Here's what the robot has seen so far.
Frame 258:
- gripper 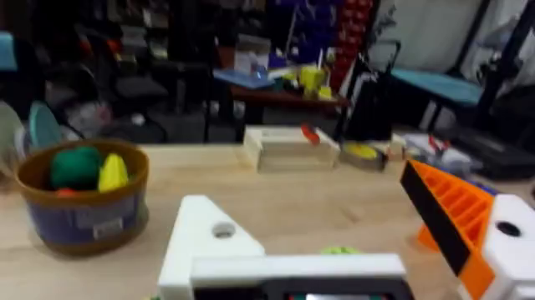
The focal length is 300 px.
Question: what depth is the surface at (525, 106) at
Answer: About 1.33 m

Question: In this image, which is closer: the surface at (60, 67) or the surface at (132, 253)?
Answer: The surface at (132, 253)

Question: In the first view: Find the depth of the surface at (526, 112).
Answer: About 1.32 m

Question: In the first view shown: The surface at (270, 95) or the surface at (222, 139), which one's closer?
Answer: The surface at (270, 95)

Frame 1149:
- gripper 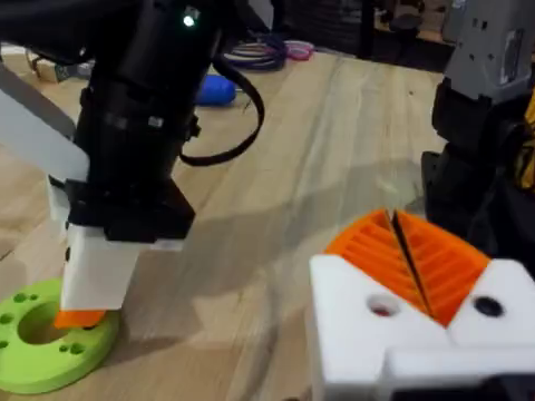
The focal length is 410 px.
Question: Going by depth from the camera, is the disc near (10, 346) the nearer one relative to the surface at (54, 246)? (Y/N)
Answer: Y

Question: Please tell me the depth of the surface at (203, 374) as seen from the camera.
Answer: About 0.29 m

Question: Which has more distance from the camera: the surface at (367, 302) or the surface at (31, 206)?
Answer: The surface at (31, 206)

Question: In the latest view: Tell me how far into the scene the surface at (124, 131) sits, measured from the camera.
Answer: About 0.21 m

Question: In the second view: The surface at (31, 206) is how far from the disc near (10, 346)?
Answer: About 0.18 m

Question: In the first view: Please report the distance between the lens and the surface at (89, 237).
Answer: About 0.34 m

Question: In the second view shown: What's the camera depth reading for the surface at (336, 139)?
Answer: About 0.59 m

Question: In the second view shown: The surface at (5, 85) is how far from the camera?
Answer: About 0.19 m

